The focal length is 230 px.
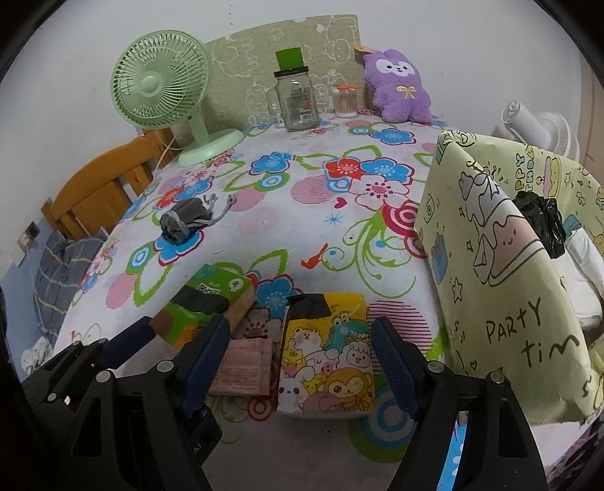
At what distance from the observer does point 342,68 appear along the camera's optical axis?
0.43 metres

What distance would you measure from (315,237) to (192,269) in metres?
0.12

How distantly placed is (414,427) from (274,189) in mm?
280

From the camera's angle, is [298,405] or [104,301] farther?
[104,301]

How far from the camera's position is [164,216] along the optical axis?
0.758 ft

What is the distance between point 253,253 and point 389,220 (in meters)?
0.13

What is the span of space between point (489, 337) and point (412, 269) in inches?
3.96

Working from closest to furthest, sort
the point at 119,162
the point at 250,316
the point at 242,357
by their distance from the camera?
the point at 242,357
the point at 250,316
the point at 119,162

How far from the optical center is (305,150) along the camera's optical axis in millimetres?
355

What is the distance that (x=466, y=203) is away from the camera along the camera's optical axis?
0.290 ft

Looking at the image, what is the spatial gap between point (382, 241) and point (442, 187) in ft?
0.27

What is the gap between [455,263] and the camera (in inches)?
4.21

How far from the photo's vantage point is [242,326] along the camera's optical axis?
0.16 meters

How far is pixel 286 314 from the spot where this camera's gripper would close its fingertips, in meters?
0.01

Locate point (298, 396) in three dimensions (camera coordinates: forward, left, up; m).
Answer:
(0.102, 0.001, -0.069)

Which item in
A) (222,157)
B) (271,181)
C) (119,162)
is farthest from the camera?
(119,162)

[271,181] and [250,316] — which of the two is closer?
[250,316]

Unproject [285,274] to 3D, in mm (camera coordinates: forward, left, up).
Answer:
(188, 12, -13)

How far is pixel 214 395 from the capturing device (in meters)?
0.13

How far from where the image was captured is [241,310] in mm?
157

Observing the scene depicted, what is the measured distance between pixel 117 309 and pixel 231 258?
6.05 inches

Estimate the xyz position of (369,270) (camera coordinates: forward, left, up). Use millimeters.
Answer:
(174, -54, -9)

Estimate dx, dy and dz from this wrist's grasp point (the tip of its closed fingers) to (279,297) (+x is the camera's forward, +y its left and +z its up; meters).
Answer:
(0.045, 0.016, 0.007)

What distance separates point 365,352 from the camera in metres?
0.11

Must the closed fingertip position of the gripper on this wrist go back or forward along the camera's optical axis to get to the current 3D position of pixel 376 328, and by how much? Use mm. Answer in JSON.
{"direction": "back", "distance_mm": 26}

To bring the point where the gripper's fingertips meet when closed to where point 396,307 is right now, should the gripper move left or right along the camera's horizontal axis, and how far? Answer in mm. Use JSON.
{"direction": "right", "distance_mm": 65}

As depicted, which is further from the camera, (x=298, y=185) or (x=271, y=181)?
(x=271, y=181)
